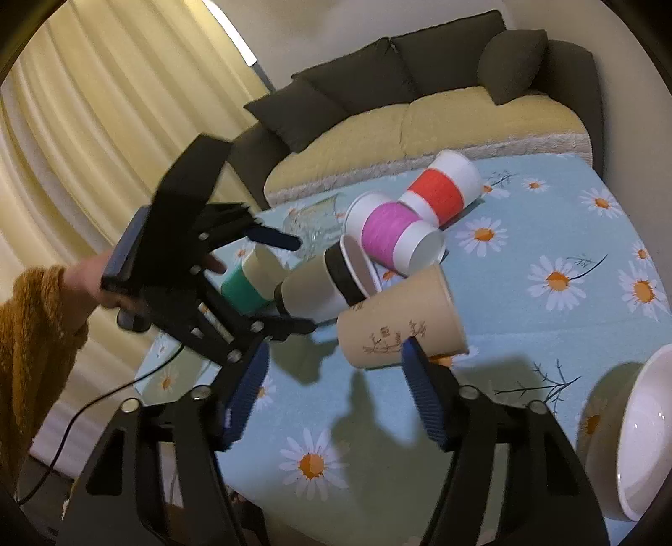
As far as I can tell, the sofa near 420,105 is 77.8 cm from the camera.
From the viewpoint, point 156,397 is farther than the brown cup near 399,324 by approximately 16.1 cm.
The depth of point 412,430 is 16.0 cm.
The Euclidean distance from point 287,366 to the brown cup near 399,324 measures 14.3 cm.
Comparing how far point 327,426 and point 347,96 are from the camera, the nearer is point 327,426.
